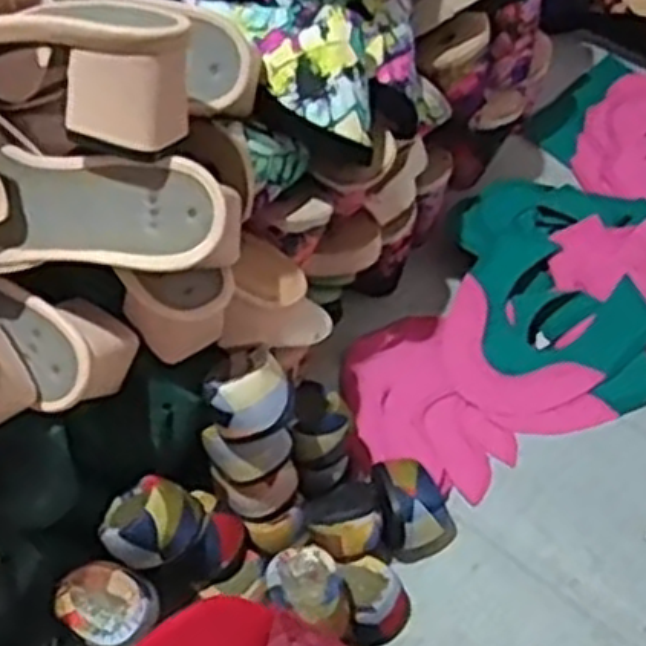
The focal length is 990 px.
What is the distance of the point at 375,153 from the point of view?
67.0 centimetres

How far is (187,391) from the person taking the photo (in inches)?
24.47

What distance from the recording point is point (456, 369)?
757mm

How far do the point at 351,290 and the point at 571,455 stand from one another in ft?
0.731

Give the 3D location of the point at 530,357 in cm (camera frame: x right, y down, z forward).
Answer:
(16.0, 2.7, 75.1)

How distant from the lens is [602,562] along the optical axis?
2.143ft

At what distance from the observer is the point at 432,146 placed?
806 millimetres

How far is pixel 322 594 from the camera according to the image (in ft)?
1.944

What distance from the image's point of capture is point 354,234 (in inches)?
29.04

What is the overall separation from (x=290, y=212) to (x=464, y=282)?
0.197m

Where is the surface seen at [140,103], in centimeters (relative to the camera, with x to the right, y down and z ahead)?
(-8.7, -10.5, 50.5)

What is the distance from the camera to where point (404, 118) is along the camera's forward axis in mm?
689

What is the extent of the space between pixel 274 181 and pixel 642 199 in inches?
15.07

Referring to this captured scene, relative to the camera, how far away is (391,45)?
68.1 cm

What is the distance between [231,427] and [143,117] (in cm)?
19.1

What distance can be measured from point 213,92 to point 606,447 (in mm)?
372

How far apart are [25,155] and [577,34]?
0.652 meters

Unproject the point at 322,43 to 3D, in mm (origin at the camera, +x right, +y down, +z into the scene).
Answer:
(1, -168, 626)
